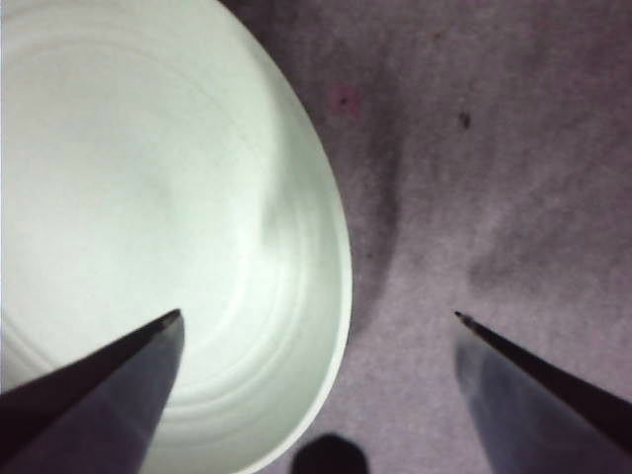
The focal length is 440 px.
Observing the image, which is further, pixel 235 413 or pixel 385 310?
pixel 235 413

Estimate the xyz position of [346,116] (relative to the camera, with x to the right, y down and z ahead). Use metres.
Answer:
(0.007, -0.039, 0.143)

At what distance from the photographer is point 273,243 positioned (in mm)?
163

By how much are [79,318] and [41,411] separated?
13.8cm

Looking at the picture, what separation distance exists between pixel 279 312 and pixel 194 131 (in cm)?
7.4

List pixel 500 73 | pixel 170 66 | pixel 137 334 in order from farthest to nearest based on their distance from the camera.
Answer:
pixel 170 66
pixel 500 73
pixel 137 334

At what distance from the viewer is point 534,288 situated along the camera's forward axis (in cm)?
14.6

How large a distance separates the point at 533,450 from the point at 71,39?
0.186m

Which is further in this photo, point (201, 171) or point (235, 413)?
point (235, 413)

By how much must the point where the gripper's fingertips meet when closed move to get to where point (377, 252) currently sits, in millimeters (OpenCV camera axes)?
(19, -20, 22)

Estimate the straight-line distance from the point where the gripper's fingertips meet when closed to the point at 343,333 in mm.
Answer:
7

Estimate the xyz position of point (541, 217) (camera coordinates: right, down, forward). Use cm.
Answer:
(6.8, -0.6, 13.9)

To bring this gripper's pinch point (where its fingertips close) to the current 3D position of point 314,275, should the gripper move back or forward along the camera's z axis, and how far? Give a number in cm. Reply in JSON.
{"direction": "forward", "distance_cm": 2.7}

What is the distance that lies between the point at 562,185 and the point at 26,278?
0.708ft

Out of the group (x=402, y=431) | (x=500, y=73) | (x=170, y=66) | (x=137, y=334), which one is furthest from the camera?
(x=402, y=431)

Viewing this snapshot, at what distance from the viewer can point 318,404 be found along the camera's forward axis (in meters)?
0.147

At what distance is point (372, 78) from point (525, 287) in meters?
0.084

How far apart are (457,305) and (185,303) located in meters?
0.106

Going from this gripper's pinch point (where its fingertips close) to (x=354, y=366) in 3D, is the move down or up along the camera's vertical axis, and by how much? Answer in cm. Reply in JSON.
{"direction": "down", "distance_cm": 2.5}

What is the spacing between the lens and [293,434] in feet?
0.509

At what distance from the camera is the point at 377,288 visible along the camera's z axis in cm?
16.0

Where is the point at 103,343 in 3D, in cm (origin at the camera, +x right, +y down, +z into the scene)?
(-9.8, 4.8, 19.9)

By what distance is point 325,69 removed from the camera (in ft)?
0.461

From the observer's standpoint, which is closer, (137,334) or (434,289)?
(137,334)

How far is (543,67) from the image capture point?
0.415ft

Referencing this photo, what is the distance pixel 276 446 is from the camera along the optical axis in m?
0.161

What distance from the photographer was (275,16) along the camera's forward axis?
13.9 centimetres
